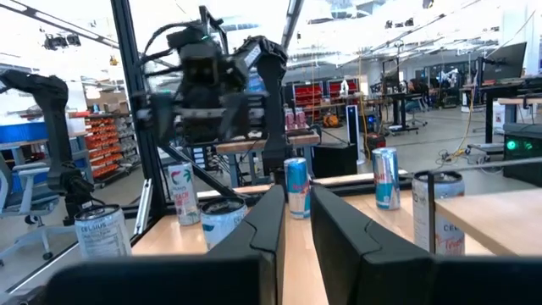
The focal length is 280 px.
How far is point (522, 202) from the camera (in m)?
0.266
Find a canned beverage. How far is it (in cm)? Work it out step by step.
Position in the image: (384, 155)
Endpoints: (384, 147), (387, 208)
Span in the image = √((387 − 384)² + (208 − 147)²) = 61 px
True span ≈ 13.7 cm
Distance from the camera = focal length × true span / span in the image = 280 × 13.7 / 61 = 62.9 cm
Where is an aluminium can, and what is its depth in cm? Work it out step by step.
Position in the image: (181, 170)
Endpoints: (179, 164), (188, 224)
Span in the image = √((188 − 179)² + (224 − 164)²) = 61 px
True span ≈ 15.0 cm
Distance from the camera = focal length × true span / span in the image = 280 × 15.0 / 61 = 68.9 cm
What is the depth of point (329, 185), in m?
0.800
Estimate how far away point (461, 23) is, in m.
4.788
